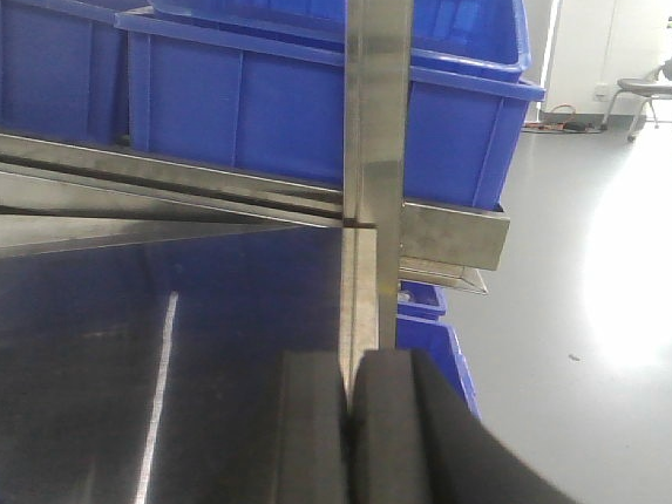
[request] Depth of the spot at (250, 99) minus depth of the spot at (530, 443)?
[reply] Approximately -698mm.
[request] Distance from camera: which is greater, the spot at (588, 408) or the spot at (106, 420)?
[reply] The spot at (588, 408).
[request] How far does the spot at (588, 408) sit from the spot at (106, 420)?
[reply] Approximately 1369mm.
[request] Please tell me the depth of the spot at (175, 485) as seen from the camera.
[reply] Approximately 283mm.
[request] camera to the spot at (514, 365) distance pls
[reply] Approximately 1598mm.
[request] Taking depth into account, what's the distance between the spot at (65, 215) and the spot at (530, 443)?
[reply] Approximately 1117mm.
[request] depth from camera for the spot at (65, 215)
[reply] Approximately 629mm.
